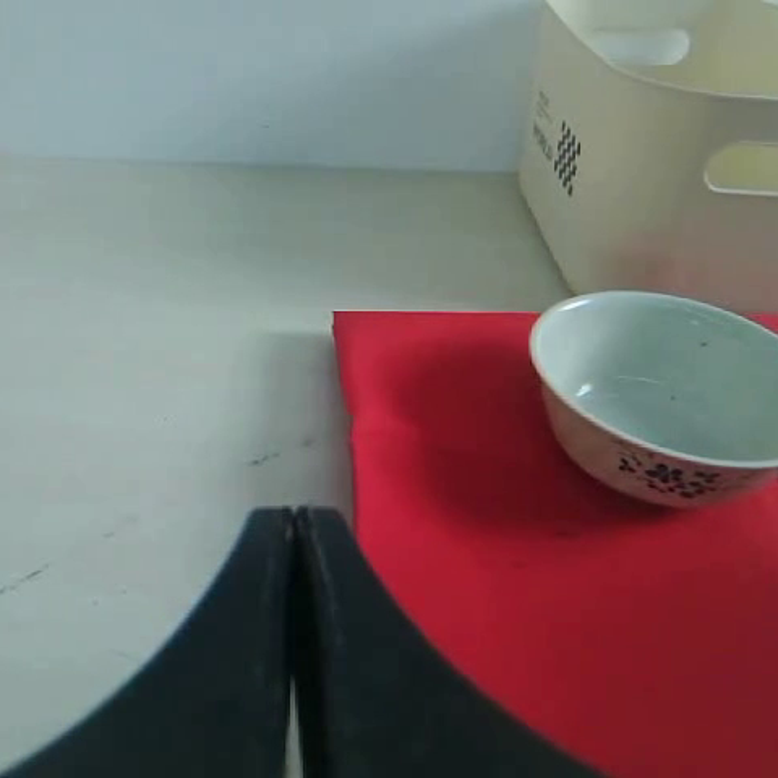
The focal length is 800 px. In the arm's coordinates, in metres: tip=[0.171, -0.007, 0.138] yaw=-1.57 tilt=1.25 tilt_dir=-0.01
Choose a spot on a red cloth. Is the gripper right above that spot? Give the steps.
Red cloth: pixel (642, 632)
Where the gripper would land: below the image
Gap right in the image ≈ 0.135 m
Gap up in the image ≈ 0.096 m
Image right, in the arm's axes = (cos(yaw), sin(yaw)) = (cos(-1.57), sin(-1.57)) = (0.001, -1.000)
Image up, in the arm's axes = (-sin(yaw), cos(yaw)) = (1.000, 0.001)
Move = gap right × image right + gap up × image up = 0.135 × (0.001, -1.000) + 0.096 × (1.000, 0.001) = (0.096, -0.135) m
Target = tip + move = (0.171, -0.007) + (0.096, -0.135) = (0.267, -0.142) m
Distance to move = √(0.096² + (-0.135)²) = 0.166 m
Lined up (within 0.02 m)? 0.166 ≥ 0.02, so no
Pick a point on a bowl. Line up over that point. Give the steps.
Bowl: pixel (678, 401)
Where the gripper would land: below the image
Gap right in the image ≈ 0.193 m
Gap up in the image ≈ 0.219 m
Image right, in the arm's axes = (cos(yaw), sin(yaw)) = (cos(-1.57), sin(-1.57)) = (0.001, -1.000)
Image up, in the arm's axes = (-sin(yaw), cos(yaw)) = (1.000, 0.001)
Move = gap right × image right + gap up × image up = 0.193 × (0.001, -1.000) + 0.219 × (1.000, 0.001) = (0.219, -0.193) m
Target = tip + move = (0.171, -0.007) + (0.219, -0.193) = (0.390, -0.200) m
Distance to move = √(0.219² + (-0.193)²) = 0.292 m
Lined up already (within 0.02 m)? 0.292 ≥ 0.02, so no
